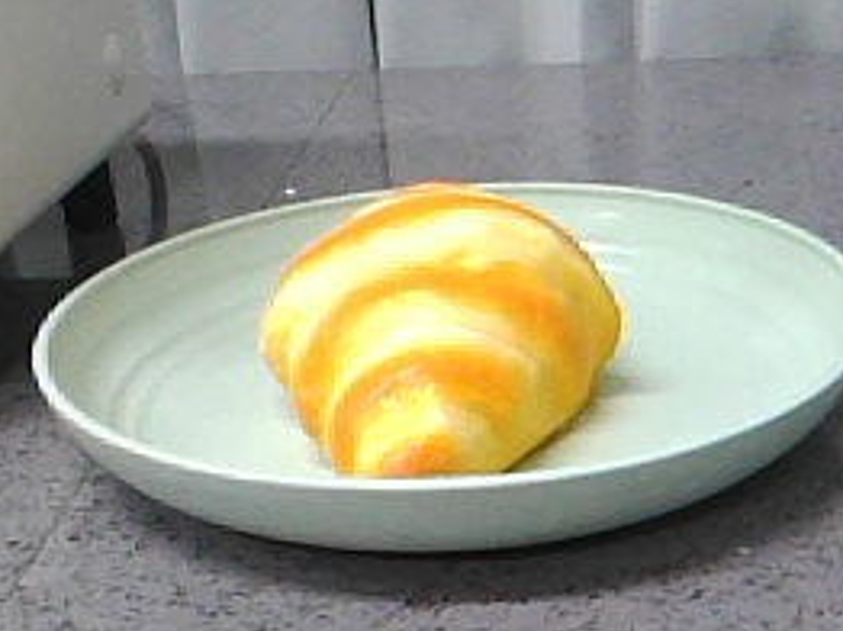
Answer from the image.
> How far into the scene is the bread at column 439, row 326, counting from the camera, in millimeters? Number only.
338
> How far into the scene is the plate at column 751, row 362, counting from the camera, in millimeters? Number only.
393
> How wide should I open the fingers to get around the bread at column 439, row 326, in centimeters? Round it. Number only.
8
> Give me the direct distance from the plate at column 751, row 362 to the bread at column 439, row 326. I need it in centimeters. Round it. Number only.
9
